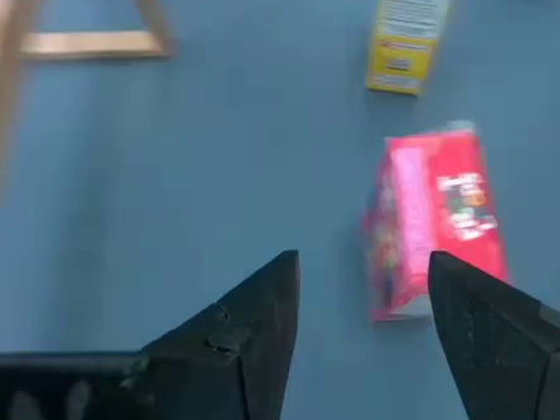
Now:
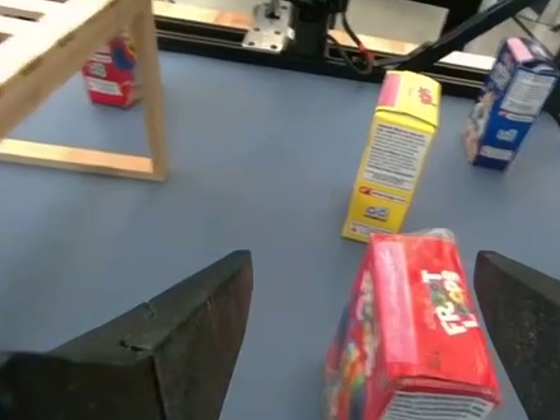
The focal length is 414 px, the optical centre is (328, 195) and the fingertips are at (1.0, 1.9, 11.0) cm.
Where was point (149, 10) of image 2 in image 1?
out of view
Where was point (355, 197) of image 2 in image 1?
[376, 51]
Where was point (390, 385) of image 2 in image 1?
[412, 290]
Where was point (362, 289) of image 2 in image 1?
[386, 185]
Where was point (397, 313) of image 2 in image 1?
[416, 227]
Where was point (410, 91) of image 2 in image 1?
out of view
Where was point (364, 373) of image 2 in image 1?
[393, 259]
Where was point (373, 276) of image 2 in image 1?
[394, 183]
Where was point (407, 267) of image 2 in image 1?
[425, 177]
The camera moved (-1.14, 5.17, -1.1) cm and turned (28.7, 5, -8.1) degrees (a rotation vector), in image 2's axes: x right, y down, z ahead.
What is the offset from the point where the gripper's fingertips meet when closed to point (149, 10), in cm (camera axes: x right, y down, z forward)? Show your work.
In image 1: out of view, so can't triangulate
Estimated depth: about 27.5 cm
Right of the camera: about -12.0 cm
Down from the camera: about -12.4 cm
Offset = (right, down, depth) - fingertips = (-12.0, -12.4, 27.5) - (1.0, 1.9, 11.0) = (-13.0, -14.3, 16.5) cm
Between the fingers? no
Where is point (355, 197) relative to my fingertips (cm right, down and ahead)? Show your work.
In image 1: (376, 51)
Lens distortion: small
With the camera's turn undone = (376, 51) rotated by (-28.7, -5, 8.1) degrees = (342, 269)
Disparity in y = 269 - 197 = 72 px
Pixels from centre = 269 - 195 = 74 px
Depth = (focal length * move down - pixels from centre * move ahead) / disparity = (414 * 5.17 - 74 * (-1.1)) / 72 = (2140.38 - (-81.4)) / 72 = 2221.78 / 72 = 30.9 cm
Right of the camera = (x - centre x) * depth / focal length = (355 - 328) * 30.9 / 414 = 2.0 cm
Down from the camera = (y - centre y) * depth / focal length = (197 - 195) * 30.9 / 414 = 0.1 cm
Offset = (right, down, depth) - fingertips = (2.0, 0.1, 30.9) - (1.0, 1.9, 11.0) = (1.0, -1.8, 19.9) cm
Between the fingers? no
